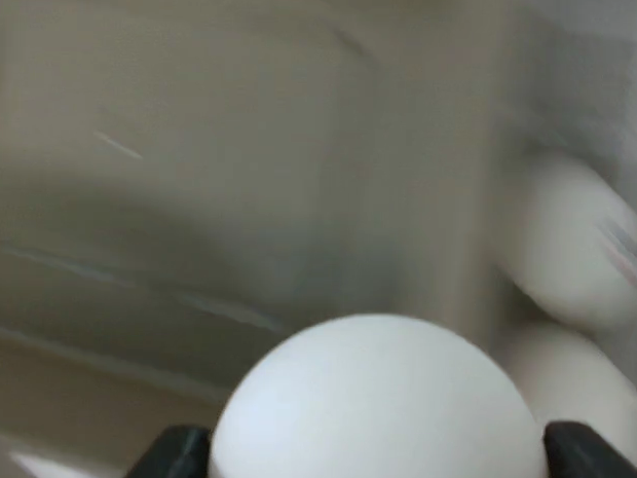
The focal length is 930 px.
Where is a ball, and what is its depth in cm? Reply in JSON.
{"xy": [380, 464], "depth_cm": 9.4}
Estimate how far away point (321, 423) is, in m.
0.098
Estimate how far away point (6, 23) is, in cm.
37.7
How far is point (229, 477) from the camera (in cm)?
10.1
